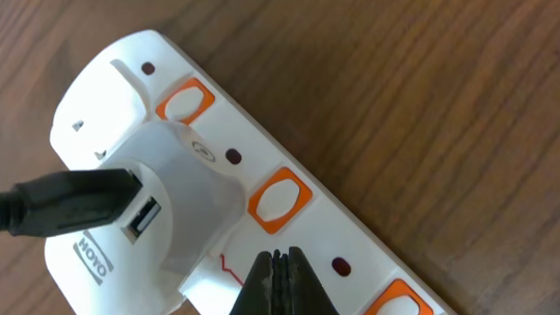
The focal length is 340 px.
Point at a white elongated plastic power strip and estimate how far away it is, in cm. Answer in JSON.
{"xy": [391, 308], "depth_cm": 10.8}
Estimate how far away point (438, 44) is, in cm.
13.0
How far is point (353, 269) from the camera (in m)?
0.112
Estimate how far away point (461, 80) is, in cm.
12.7
